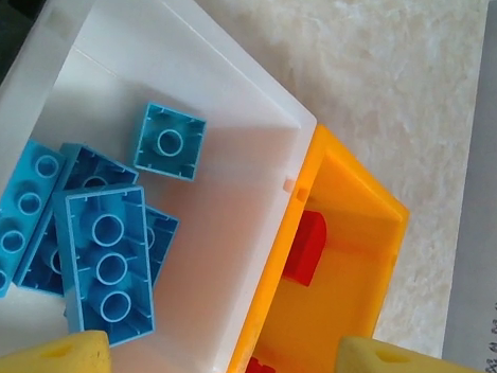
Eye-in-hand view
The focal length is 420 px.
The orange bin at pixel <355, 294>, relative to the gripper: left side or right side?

right

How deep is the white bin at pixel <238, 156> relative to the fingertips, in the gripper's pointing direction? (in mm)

about 114 millimetres

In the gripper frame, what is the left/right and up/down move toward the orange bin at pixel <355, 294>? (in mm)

right 82 millimetres, then down 94 millimetres

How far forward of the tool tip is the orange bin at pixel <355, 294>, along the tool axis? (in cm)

about 14.0 centimetres

